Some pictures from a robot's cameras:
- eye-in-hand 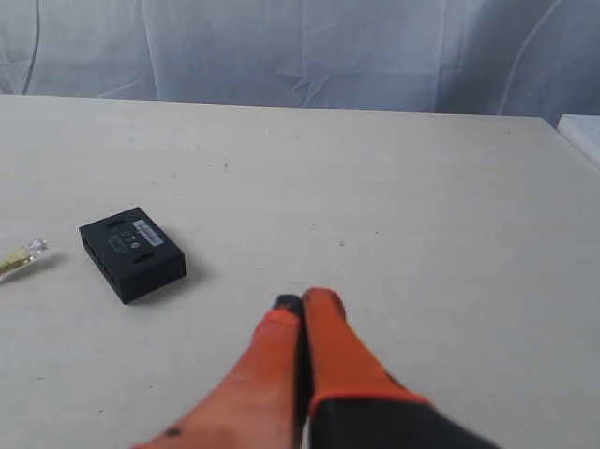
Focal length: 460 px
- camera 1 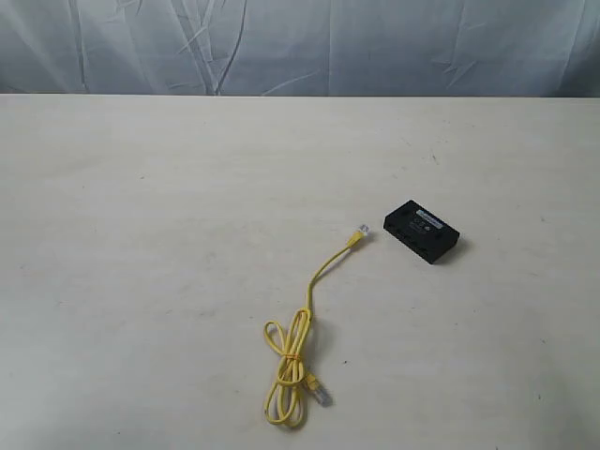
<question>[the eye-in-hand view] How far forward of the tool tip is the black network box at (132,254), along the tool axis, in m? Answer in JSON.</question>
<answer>{"result_m": 0.229}</answer>
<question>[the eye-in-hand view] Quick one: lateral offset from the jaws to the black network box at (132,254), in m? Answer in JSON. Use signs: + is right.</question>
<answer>{"right_m": -0.130}</answer>
